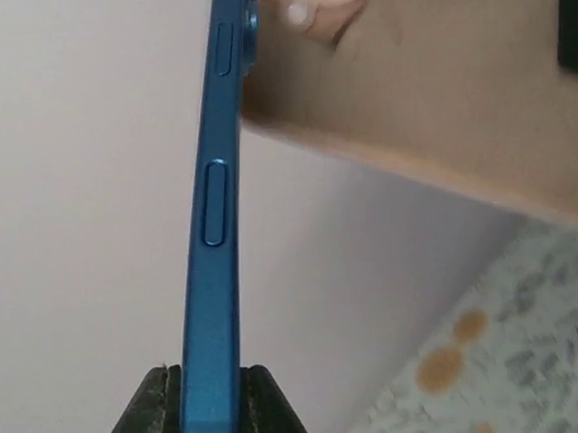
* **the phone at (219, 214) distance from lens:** 3.5 in
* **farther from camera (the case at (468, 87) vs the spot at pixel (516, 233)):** the spot at pixel (516, 233)
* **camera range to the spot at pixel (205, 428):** 2.8 in
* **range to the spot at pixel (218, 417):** 2.8 in
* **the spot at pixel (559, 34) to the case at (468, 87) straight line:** 1.1 in
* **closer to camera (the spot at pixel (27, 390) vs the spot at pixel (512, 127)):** the spot at pixel (512, 127)
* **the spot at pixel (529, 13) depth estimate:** 6.2 in
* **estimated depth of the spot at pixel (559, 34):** 5.9 in
